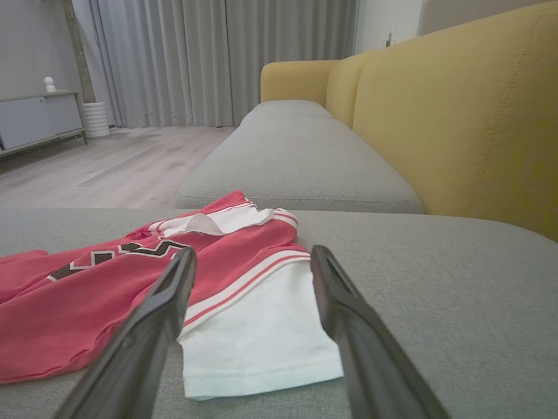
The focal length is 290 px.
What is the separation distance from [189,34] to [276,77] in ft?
4.731

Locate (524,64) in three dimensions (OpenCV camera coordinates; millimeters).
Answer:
(378, -222, 479)

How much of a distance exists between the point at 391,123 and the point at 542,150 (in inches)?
19.40

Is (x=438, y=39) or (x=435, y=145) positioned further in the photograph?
(x=438, y=39)

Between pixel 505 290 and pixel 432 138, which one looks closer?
pixel 505 290

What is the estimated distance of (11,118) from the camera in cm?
188.3

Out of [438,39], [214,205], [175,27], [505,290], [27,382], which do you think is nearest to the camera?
[27,382]

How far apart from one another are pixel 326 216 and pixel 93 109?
332.0cm

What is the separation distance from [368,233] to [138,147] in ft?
8.763

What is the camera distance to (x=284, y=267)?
26.9 cm

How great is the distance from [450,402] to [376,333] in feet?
0.525

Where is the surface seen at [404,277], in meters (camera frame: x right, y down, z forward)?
(0.122, 0.067, 0.288)

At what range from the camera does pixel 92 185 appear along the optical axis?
1.630 m

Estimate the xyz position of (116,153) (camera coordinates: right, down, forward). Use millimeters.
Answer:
(-1385, -483, 2354)

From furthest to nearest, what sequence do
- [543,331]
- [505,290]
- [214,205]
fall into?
[214,205], [505,290], [543,331]

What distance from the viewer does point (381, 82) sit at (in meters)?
1.128

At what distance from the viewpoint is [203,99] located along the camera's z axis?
353.8cm

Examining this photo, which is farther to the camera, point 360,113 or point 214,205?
point 360,113

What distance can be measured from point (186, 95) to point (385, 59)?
2964 mm

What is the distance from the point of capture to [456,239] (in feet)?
1.225

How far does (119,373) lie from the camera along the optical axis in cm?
5.7

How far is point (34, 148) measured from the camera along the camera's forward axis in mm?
2448

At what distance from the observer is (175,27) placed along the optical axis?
3261mm
